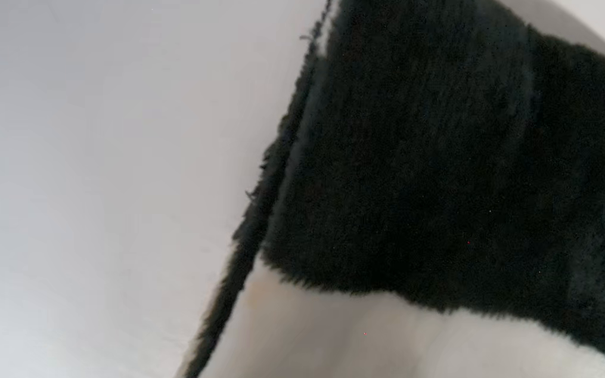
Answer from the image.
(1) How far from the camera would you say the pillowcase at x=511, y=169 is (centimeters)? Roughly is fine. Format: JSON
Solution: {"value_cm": 9}
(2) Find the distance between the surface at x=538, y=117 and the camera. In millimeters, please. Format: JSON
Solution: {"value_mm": 94}
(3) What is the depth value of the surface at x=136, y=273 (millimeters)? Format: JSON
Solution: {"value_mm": 113}
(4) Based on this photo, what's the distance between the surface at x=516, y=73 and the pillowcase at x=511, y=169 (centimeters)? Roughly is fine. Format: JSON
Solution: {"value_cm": 2}
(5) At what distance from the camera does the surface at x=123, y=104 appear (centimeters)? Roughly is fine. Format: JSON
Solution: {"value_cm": 11}
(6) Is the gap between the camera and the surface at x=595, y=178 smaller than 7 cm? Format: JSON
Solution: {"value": false}
